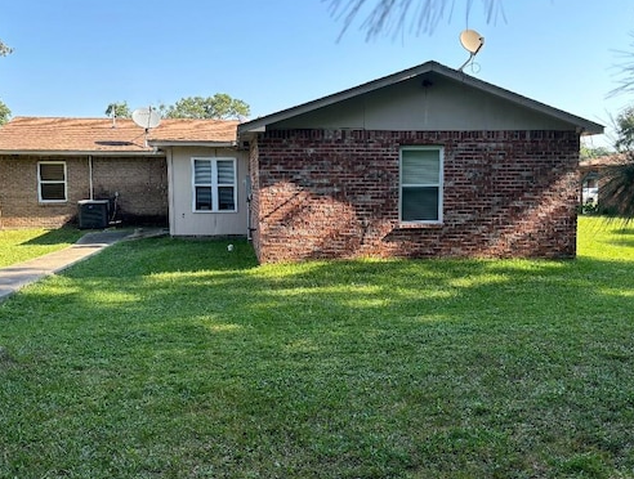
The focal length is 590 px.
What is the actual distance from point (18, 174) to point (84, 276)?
10407 millimetres

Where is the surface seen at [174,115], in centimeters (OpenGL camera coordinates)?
(-1735, 1515, -7319)

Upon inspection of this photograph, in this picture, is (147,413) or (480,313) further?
(480,313)

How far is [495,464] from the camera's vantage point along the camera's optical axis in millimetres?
3238

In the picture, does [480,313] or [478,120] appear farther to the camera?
[478,120]

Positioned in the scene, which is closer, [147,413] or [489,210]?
[147,413]

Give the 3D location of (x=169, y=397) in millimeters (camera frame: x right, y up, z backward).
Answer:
(-1073, -1149, -4307)

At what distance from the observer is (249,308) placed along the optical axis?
7399 millimetres

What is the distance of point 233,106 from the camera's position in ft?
235

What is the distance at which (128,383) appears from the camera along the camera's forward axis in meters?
4.64

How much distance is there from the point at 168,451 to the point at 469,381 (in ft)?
7.63

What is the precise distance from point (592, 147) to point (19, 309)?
6994mm

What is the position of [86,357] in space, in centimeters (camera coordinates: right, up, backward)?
(-206, -106, -534)

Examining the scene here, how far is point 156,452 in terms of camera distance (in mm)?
3417

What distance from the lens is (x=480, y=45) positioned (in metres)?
9.17

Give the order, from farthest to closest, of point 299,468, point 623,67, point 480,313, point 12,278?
point 12,278 → point 480,313 → point 299,468 → point 623,67

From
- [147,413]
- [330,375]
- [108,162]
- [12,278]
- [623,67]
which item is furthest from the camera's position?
[108,162]

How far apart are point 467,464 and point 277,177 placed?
25.4ft

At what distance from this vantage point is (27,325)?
21.8 ft

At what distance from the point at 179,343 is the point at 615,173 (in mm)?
4520

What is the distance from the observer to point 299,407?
4069mm

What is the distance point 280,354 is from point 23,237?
46.2 ft

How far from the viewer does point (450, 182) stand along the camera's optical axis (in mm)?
10746
